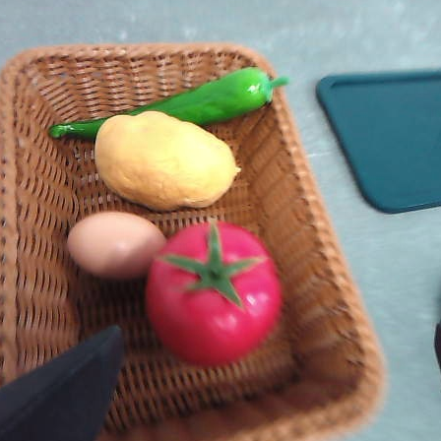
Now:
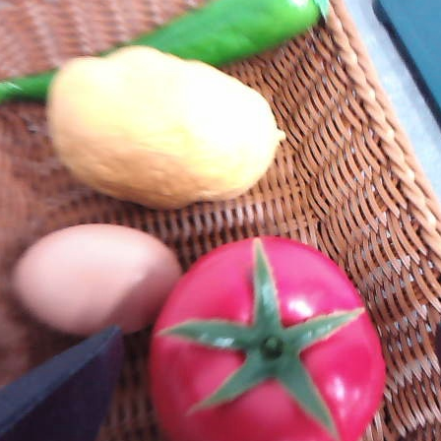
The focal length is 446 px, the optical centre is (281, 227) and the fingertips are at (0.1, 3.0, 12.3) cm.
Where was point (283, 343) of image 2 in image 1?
[221, 271]
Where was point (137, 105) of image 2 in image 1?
[150, 144]
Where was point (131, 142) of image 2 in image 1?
[145, 164]
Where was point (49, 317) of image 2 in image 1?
[86, 264]
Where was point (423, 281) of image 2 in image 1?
[315, 259]
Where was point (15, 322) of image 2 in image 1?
[62, 269]
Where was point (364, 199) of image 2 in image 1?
[287, 213]
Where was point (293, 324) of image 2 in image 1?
[228, 264]
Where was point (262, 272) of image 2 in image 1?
[214, 236]
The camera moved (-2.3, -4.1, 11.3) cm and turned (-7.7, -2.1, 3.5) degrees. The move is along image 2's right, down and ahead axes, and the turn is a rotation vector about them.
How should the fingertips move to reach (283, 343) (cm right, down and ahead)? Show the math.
Match in image 1: (221, 271)
Lens distortion: small
Without the rotation = (221, 271) rotated by (7.7, 2.1, -3.5) degrees = (239, 214)
Shift in y = 214 - 343 = -129 px
Pixels from centre = 214 - 227 = -13 px
Depth = (focal length × move down - pixels from centre × move ahead) / shift = (446 × (-4.1) - (-13) × 11.3) / (-129) = (-1828.6 - (-146.9)) / (-129) = -1681.7 / (-129) = 13.0 cm
Right of the camera = (x - centre x) × depth / focal length = (283 - 281) × 13.0 / 446 = 0.1 cm
Down from the camera = (y - centre y) × depth / focal length = (343 - 227) × 13.0 / 446 = 3.4 cm
Offset = (right, down, depth) - fingertips = (0.1, 3.4, 13.0) - (0.1, 3.0, 12.3) = (0.0, 0.4, 0.7) cm
Between the fingers? maybe
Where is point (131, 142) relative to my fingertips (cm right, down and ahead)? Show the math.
Match in image 1: (145, 164)
Lens distortion: small
Without the rotation = (145, 164) rotated by (7.7, 2.1, -3.5) degrees = (154, 111)
Shift in y = 111 - 142 = -31 px
Pixels from centre = 111 - 227 = -116 px
Depth = (focal length × move down - pixels from centre × move ahead) / shift = (446 × (-4.1) - (-116) × 11.3) / (-31) = (-1828.6 - (-1310.8)) / (-31) = -517.8 / (-31) = 16.7 cm
Right of the camera = (x - centre x) × depth / focal length = (131 - 281) × 16.7 / 446 = -5.6 cm
Down from the camera = (y - centre y) × depth / focal length = (142 - 227) × 16.7 / 446 = -3.2 cm
Offset = (right, down, depth) - fingertips = (-5.6, -3.2, 16.7) - (0.1, 3.0, 12.3) = (-5.7, -6.2, 4.4) cm
Between the fingers? no
